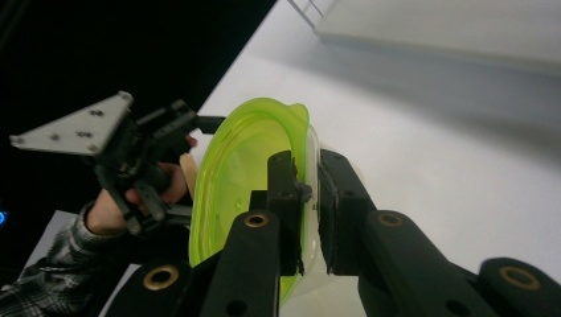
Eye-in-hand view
Query: Okay, pixel x=48, y=276 versus pixel x=238, y=36: which one's closer to the camera?
Result: pixel x=48, y=276
Query: Find the distance between pixel x=107, y=218 and the camera. (in mm) Digits only.
Result: 328
Query: So how far away from us is pixel x=516, y=246 in this picture? (in mm) Digits only.
Result: 138
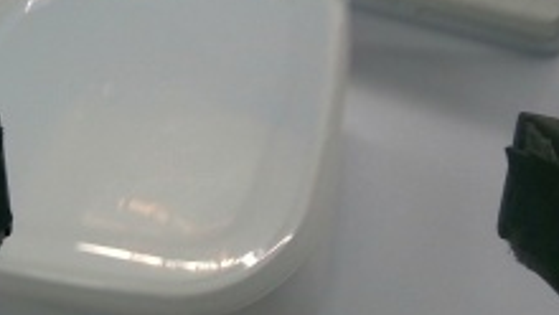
Query: Okay, pixel x=339, y=214 versus pixel x=283, y=207: which one's closer to the camera?
Result: pixel x=283, y=207
Query: Find the distance between pixel x=191, y=6 and the camera. (in mm) Digits only.
Result: 171
Query: So how far away from us is pixel x=405, y=49 in this picture? (in mm) Digits only.
Result: 234
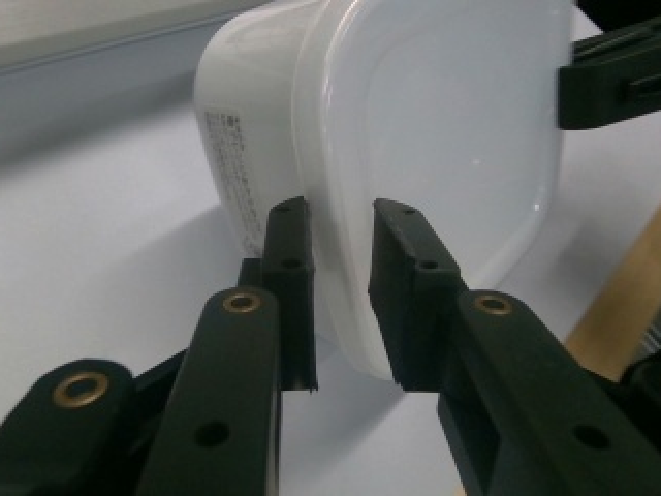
Query: Okay, pixel x=337, y=116 versus pixel x=217, y=282: which one's closer to the camera?
Result: pixel x=337, y=116
Query: Find the distance between the container at x=451, y=133 and the camera. (in mm) Digits only.
Result: 153
Query: So how far away from us is pixel x=310, y=168 in this picture? (in mm) Digits only.
Result: 107
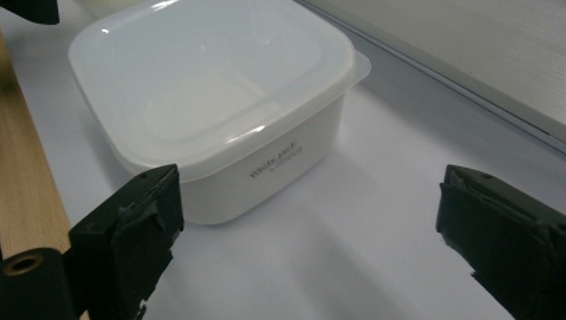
Query: Okay, pixel x=271, y=240 versus pixel x=96, y=247: which one's closer to the camera?
Result: pixel x=96, y=247
Query: Find the distance between pixel x=194, y=194 and the camera. (in mm) Digits only.
Result: 134
Query: So how far away from us is pixel x=425, y=236 in this picture? (in mm) Digits only.
Result: 152
